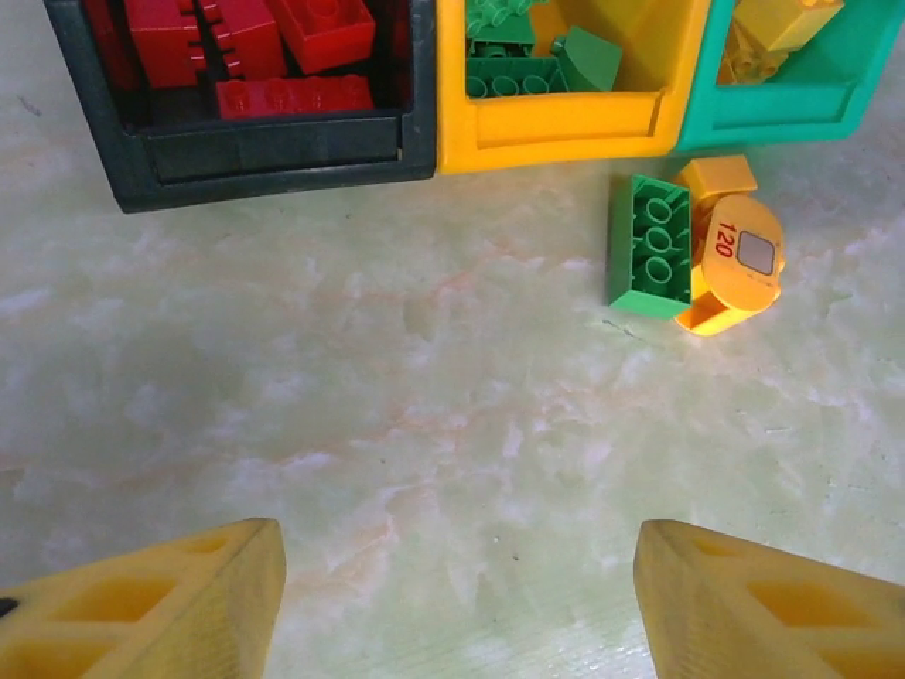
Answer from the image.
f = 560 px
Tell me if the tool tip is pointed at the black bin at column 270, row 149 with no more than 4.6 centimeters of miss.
no
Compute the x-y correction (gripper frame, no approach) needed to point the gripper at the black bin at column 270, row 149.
left: 7.2 centimeters, up: 3.4 centimeters
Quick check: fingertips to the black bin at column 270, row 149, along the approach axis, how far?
14.5 centimeters
